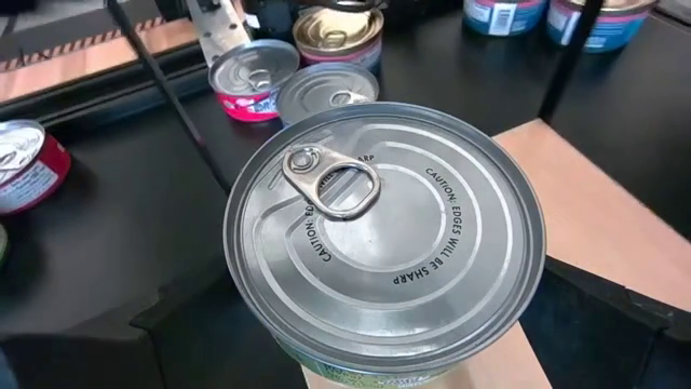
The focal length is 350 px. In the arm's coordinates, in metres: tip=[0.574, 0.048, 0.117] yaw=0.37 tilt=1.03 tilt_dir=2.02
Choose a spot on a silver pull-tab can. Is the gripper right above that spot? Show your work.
Silver pull-tab can: at (384, 238)
Going straight down, the gripper lands at: (380, 258)
Gap right in the image ≈ 0.002 m
Gap up in the image ≈ -0.006 m, after correcting for the viewing angle (in raw pixels, the point is above the landing spot)
Image right, in the arm's axes = (cos(yaw), sin(yaw)) = (cos(0.37), sin(0.37)) = (0.932, 0.362)
Image up, in the arm's axes = (-sin(yaw), cos(yaw)) = (-0.362, 0.932)
Move = gap right × image right + gap up × image up = 0.002 × (0.932, 0.362) + (-0.006) × (-0.362, 0.932) = (0.004, -0.005) m
New position = tip + move = (0.574, 0.048) + (0.004, -0.005) = (0.578, 0.043) m
Length of the move = √(0.004² + (-0.005)²) = 0.006 m
Lined up (within 0.02 m)? 0.006 < 0.02, so yes
